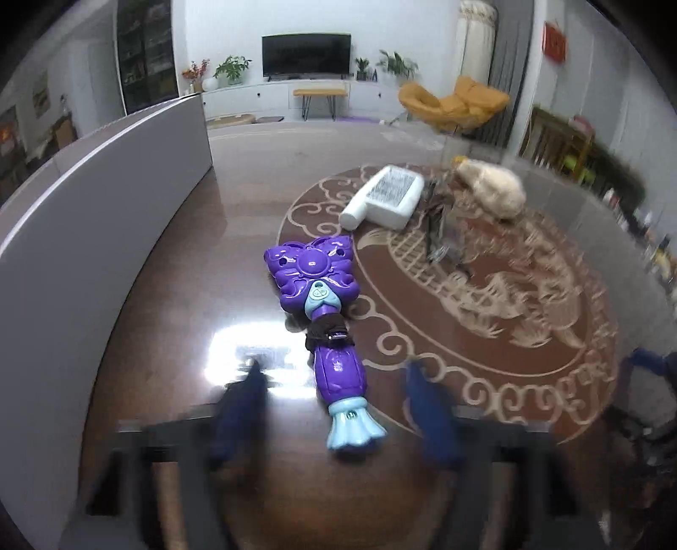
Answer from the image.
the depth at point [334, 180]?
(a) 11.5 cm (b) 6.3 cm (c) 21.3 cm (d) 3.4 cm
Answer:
c
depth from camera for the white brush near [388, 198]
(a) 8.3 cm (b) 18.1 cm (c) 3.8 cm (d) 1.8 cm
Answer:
b
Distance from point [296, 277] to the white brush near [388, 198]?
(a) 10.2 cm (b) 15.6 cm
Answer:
a
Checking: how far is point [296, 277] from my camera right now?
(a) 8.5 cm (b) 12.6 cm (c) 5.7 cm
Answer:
b
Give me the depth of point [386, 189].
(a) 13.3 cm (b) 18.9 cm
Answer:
b
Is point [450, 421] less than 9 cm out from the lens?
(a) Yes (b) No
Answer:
a
